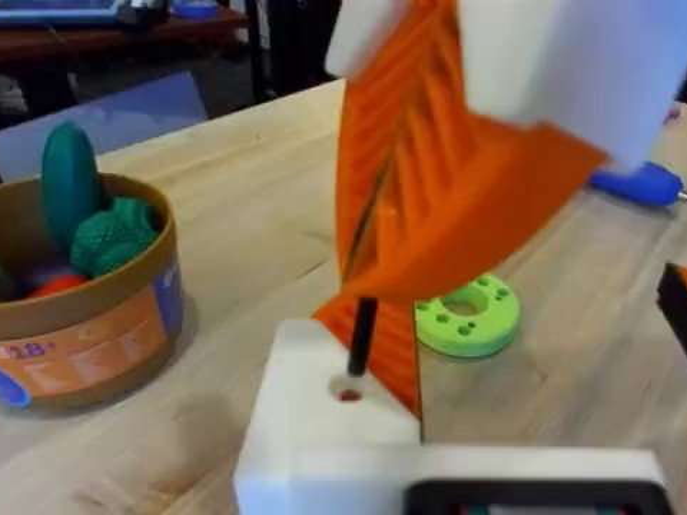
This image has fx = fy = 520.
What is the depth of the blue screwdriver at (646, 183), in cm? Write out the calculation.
Physical span ~ 4.6 cm
Endpoints: (640, 204), (654, 163)
Span in the image = sqrt((654 - 640)**2 + (204 - 163)**2) = 43 px
Depth = focal length * physical span / span in the image = 520 * 4.6 / 43 = 55.6 cm
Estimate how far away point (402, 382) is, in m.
0.134
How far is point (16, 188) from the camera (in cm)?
34.2
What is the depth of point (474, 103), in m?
0.102
